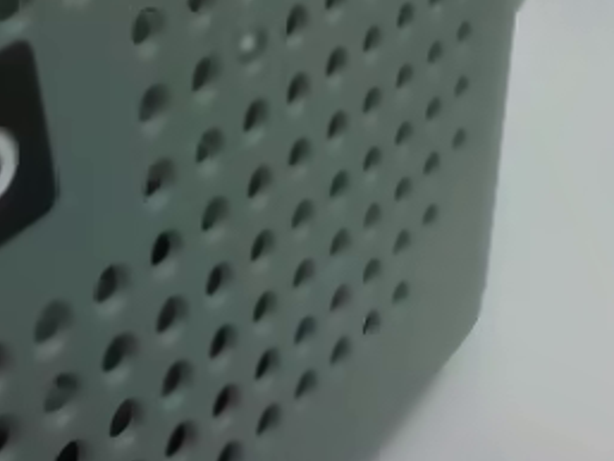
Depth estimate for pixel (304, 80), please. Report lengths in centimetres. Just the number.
19.9
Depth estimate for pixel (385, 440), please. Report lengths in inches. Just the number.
10.9
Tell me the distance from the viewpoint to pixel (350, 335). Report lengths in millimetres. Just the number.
233
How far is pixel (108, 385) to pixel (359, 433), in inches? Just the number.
3.1
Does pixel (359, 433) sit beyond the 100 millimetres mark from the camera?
yes
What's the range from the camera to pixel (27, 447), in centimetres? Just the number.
17.0
